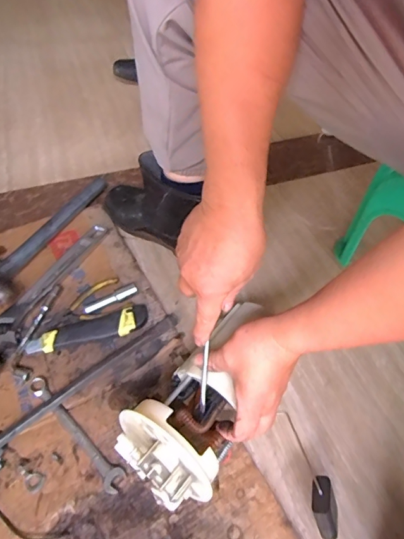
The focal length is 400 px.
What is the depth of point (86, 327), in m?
0.553
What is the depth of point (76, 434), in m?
0.470
